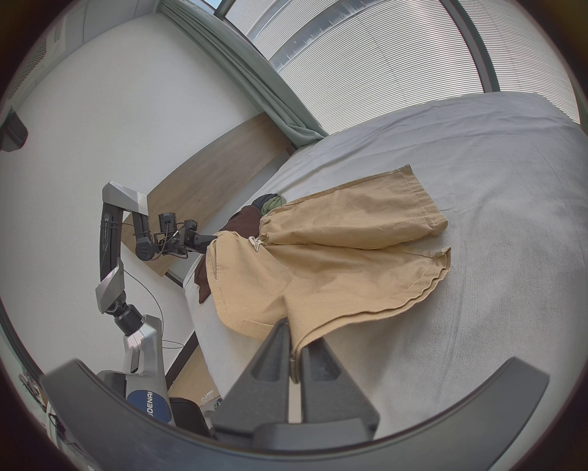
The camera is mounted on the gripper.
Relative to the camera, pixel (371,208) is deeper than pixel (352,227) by 4 centimeters.
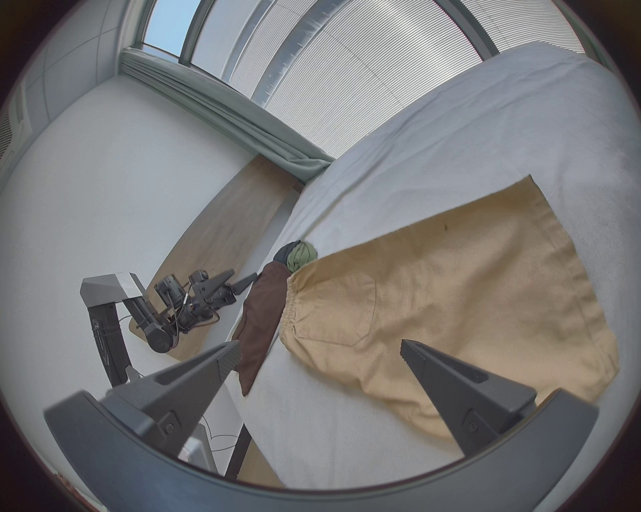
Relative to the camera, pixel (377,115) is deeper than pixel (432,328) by 74 centimeters.
